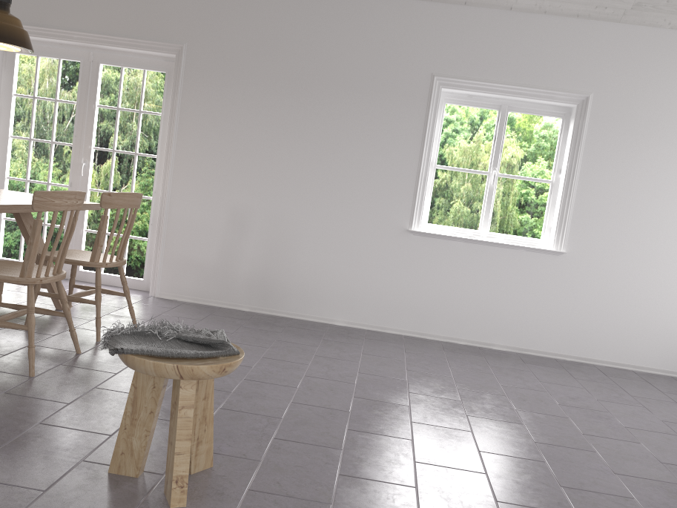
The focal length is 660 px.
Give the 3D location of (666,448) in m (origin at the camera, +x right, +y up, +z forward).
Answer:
(1.70, -1.01, 3.41)

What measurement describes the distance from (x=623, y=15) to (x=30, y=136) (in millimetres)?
4936

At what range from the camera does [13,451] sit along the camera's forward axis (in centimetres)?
235

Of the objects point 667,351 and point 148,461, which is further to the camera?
point 667,351

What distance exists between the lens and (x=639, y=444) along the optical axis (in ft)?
11.2

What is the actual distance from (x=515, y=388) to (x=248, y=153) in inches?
109

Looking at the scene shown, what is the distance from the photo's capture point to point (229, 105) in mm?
5334

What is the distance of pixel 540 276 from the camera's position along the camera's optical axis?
207 inches

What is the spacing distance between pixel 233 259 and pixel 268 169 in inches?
31.5

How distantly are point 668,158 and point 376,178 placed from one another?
225 cm

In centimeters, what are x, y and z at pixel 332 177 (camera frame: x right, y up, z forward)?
(-5, 62, 532)

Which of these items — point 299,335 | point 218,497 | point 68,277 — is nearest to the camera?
point 218,497

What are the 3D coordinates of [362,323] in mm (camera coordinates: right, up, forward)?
(194, -572, 5392)

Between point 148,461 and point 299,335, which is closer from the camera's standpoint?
point 148,461

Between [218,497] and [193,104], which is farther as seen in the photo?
[193,104]

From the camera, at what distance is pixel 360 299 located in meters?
5.38

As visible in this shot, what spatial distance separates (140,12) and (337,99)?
68.9 inches

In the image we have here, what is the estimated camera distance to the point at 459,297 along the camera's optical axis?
5.31 metres

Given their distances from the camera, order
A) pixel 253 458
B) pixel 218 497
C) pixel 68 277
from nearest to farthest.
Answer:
1. pixel 218 497
2. pixel 253 458
3. pixel 68 277

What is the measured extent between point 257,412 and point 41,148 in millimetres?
3809

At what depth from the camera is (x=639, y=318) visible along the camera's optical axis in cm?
521

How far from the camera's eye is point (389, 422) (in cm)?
321

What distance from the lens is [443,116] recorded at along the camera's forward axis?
17.7 feet
